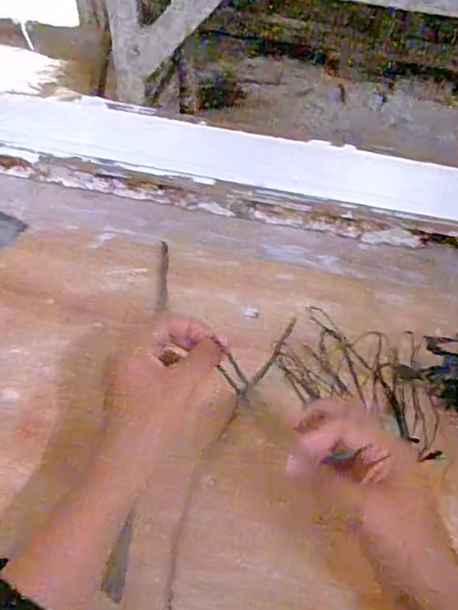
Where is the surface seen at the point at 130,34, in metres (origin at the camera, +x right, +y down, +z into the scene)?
(-0.238, -0.653, 1.428)

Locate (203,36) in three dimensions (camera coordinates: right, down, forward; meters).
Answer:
(-0.090, -0.971, 2.133)

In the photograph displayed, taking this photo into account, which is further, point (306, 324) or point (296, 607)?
point (306, 324)

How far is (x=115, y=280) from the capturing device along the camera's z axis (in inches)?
22.32

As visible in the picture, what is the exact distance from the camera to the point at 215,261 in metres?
0.58

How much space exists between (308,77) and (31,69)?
113.6 centimetres

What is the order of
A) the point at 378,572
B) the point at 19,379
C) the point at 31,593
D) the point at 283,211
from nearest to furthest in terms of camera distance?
the point at 31,593, the point at 378,572, the point at 19,379, the point at 283,211

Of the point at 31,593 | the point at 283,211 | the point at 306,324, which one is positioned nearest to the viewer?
the point at 31,593

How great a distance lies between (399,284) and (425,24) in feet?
5.74

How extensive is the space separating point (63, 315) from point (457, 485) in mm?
349

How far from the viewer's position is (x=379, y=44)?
6.781 ft

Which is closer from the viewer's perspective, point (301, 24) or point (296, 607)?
point (296, 607)

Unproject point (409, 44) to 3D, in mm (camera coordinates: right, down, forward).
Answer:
(619, -899, 2028)

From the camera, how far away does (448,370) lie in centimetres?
49.2

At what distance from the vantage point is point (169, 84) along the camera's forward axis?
2.22 meters

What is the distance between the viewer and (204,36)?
84.11 inches

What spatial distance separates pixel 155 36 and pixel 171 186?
986mm

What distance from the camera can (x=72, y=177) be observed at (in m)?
0.65

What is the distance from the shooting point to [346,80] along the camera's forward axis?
7.056 feet

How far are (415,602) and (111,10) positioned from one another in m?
1.39

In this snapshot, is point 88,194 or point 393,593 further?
point 88,194

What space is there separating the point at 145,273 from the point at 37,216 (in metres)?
0.14

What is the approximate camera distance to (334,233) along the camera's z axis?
61.2 centimetres
